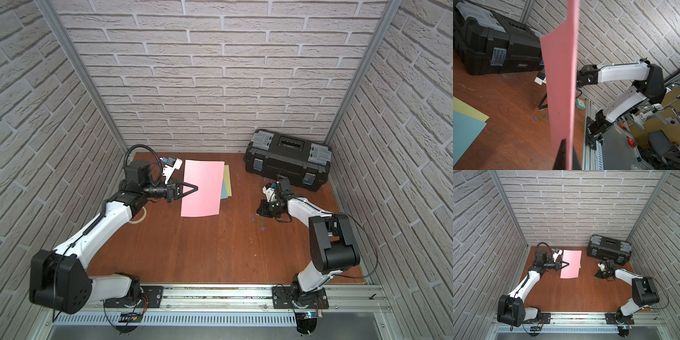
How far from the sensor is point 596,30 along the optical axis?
61.8cm

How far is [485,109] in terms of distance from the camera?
1.053 feet

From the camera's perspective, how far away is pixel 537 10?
0.661 meters

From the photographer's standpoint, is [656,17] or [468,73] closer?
[468,73]

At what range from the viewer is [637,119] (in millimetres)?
1178

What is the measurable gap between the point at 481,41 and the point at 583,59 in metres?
0.560

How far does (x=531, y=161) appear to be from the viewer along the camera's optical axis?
30.1 centimetres

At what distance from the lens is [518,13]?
63.7cm

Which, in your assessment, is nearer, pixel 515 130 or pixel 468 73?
pixel 515 130

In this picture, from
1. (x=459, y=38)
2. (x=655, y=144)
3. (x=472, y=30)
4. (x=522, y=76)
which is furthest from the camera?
(x=655, y=144)

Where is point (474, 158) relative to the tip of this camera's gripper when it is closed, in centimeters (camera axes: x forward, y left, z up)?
(14.3, 23.1, -12.1)

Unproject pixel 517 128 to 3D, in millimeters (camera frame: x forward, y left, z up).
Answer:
(340, 176, -146)

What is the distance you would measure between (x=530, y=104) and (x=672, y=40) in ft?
2.765

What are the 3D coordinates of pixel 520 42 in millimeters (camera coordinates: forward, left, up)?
(400, 191, 165)

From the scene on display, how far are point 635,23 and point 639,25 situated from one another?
27 mm

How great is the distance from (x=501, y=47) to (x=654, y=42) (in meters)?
0.796

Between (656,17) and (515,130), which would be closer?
(515,130)

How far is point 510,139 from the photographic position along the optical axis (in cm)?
30.6

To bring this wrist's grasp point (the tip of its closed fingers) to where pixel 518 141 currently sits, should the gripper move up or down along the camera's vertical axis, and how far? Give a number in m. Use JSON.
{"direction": "down", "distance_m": 0.124}

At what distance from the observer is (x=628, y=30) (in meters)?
0.577

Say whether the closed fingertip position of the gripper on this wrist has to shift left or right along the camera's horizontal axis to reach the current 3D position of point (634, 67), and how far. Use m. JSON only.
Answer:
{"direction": "right", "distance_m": 0.246}

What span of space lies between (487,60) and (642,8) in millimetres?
780

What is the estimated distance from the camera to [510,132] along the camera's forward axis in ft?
1.045

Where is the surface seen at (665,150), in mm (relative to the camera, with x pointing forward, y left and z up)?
(1181, -1264, -779)

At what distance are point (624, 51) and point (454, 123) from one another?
829mm

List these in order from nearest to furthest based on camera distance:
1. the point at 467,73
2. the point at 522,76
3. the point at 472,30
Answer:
the point at 472,30
the point at 467,73
the point at 522,76

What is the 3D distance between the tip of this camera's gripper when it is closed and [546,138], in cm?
33.0
